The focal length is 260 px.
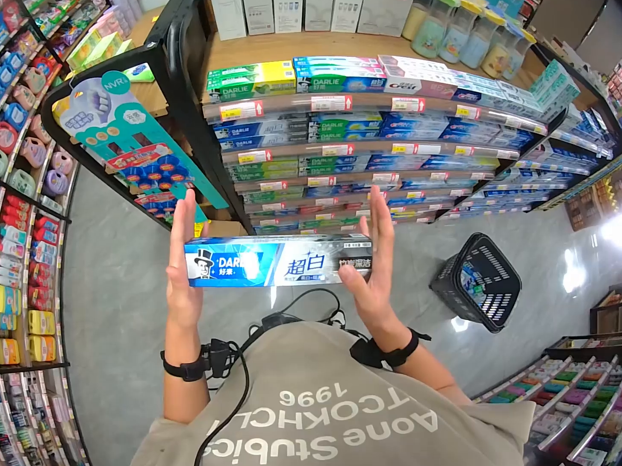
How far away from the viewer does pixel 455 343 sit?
1.543 meters

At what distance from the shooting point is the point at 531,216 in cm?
177.2

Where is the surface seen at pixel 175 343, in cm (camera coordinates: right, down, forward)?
(-19.1, 16.0, 31.8)

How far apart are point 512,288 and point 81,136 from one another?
6.548 ft

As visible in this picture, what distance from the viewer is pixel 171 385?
32.1 cm

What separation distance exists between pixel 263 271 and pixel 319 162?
58.1cm

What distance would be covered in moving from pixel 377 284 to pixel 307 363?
0.190m

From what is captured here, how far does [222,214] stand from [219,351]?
90.7 centimetres

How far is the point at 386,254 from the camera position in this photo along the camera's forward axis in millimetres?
315

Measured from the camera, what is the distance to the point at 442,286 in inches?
53.80

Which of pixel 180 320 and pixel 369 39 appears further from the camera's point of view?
pixel 369 39

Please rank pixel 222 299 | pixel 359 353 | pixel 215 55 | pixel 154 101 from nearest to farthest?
pixel 359 353, pixel 154 101, pixel 215 55, pixel 222 299

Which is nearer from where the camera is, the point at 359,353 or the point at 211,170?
the point at 359,353

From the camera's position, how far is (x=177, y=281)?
0.849ft

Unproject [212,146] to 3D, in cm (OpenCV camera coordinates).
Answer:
(-26.1, -23.4, 64.5)

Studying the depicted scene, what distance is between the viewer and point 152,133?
20.96 inches

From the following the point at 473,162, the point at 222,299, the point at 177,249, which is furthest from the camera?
the point at 222,299

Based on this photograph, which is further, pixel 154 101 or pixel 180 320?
pixel 154 101

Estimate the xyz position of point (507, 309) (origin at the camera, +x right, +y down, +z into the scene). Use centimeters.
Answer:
(111.5, 41.8, 112.3)

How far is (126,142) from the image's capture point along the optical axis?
53.5cm

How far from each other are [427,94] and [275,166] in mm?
496

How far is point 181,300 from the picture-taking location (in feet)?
0.920

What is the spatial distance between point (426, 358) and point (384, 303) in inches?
6.12
